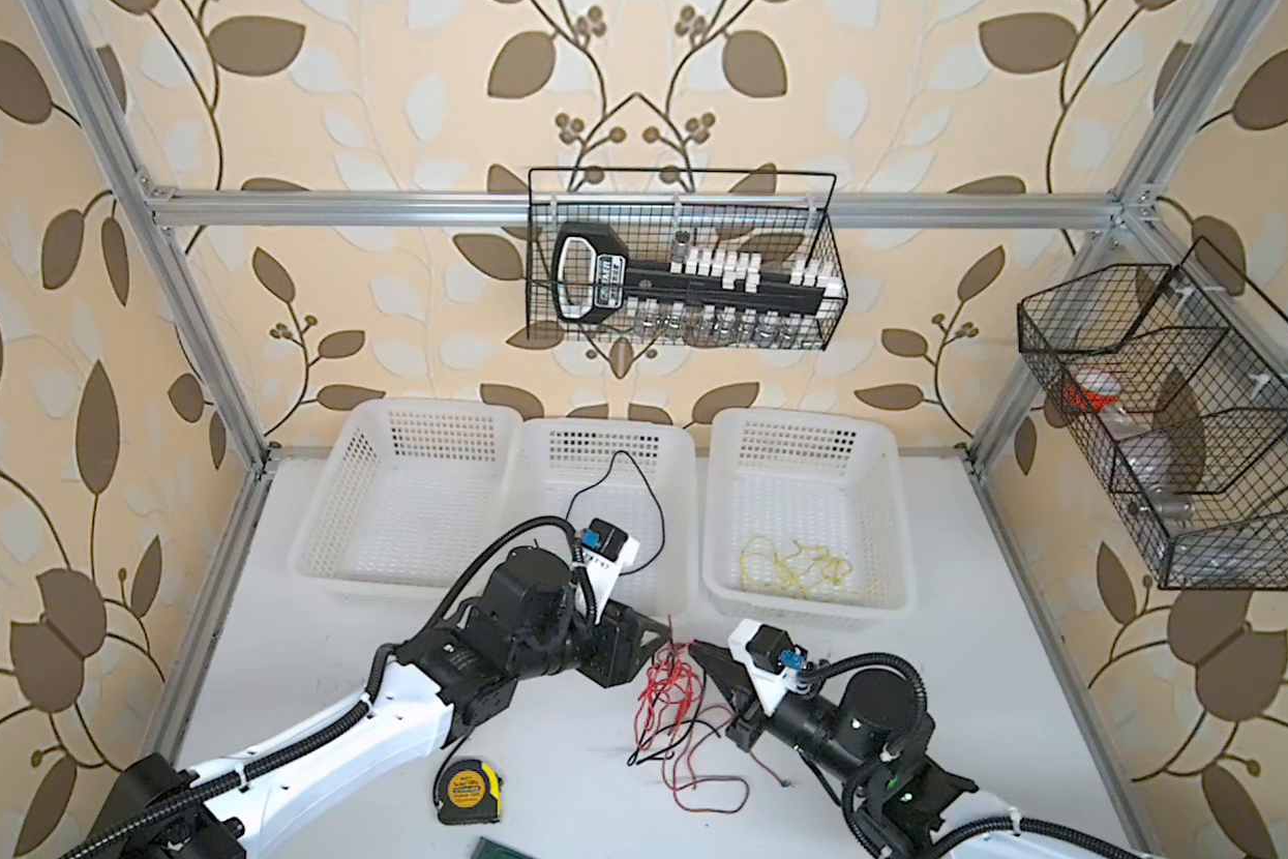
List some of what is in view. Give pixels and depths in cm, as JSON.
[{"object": "yellow cable", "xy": [809, 571], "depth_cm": 105.8}, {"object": "red item in wire basket", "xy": [1098, 401], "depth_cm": 82.4}, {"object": "yellow black tape measure", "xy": [472, 792], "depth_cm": 85.2}, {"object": "black socket set holder", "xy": [595, 274], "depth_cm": 85.3}]
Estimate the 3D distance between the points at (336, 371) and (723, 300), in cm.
59.3
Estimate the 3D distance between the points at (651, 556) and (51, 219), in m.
0.81
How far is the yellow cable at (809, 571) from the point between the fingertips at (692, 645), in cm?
35.9
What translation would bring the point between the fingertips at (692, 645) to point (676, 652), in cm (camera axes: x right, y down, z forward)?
-1.7, 0.8, 0.2
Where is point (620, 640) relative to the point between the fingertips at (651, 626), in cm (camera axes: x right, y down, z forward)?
-3.9, -0.1, -10.4
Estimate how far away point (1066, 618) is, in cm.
106.8
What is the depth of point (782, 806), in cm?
86.8
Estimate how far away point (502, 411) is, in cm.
113.6
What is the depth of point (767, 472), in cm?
117.5
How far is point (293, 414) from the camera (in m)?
1.21
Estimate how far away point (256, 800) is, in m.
0.45
